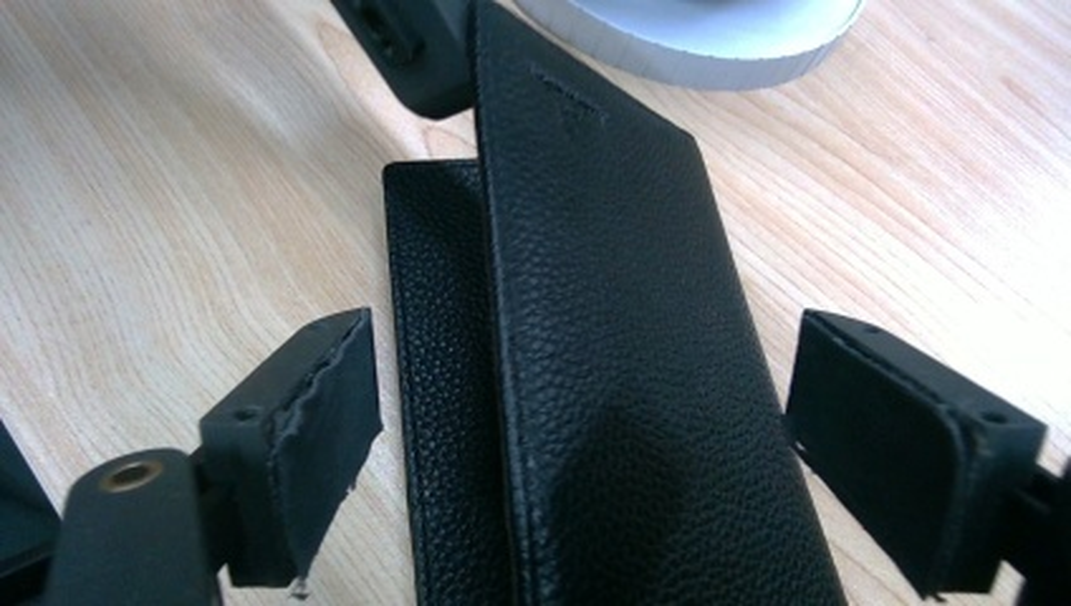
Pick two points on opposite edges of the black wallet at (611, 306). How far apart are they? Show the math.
True size: about 9.1 cm
Endpoints: (397, 323), (744, 296)
Size in pixels = sqrt((744 - 397)^2 + (323 - 296)^2) = 348 px
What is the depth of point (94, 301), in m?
0.138
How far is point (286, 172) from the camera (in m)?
0.163
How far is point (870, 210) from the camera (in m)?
0.196
